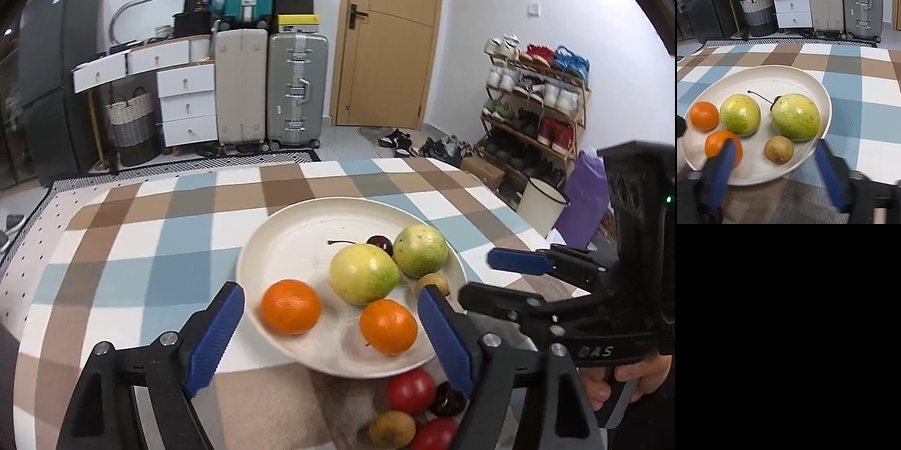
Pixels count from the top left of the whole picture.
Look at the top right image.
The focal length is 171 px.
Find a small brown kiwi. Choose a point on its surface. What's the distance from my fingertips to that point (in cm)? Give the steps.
Where the fingertips would meet: pixel (776, 148), depth ~ 12.9 cm
Small brown kiwi: pixel (779, 149), depth ~ 15.6 cm
Forward = object depth - fingertip depth = 15.6 - 12.9 = 2.7 cm
Right of the fingertips ~ 0.2 cm
Down from the fingertips ~ 0.8 cm
Total distance = sqrt(forward**2 + right**2 + down**2) = sqrt(2.7**2 + 0.2**2 + 0.8**2) = 2.8 cm
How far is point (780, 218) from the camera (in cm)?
12.9
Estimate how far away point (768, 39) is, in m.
1.665
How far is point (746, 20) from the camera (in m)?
1.705
